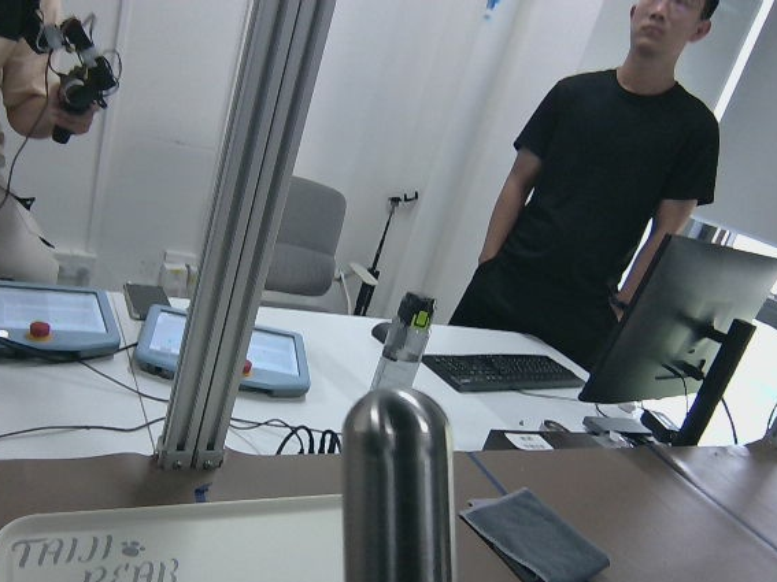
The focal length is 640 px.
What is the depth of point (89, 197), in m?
2.34
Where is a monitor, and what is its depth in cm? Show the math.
Location: (681, 334)
Endpoints: (648, 399), (724, 247)
Apparent size = sqrt((724 - 648)**2 + (399 - 247)**2) = 170 px
Actual size ~ 31.5 cm
Depth = focal length * actual size / apparent size = 640 * 31.5 / 170 = 118.6 cm
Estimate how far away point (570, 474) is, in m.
0.94
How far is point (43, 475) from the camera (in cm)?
60.9
